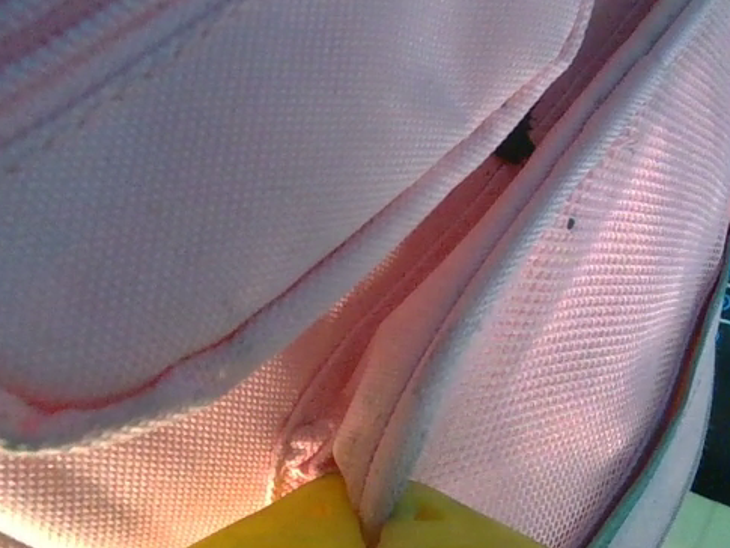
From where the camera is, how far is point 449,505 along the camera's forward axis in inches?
3.12

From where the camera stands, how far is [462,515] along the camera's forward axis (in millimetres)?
76

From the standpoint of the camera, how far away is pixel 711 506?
490mm

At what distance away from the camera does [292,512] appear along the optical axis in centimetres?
7.7

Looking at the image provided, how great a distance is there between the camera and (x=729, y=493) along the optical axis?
23.39 inches

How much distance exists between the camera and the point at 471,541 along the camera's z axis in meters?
0.07
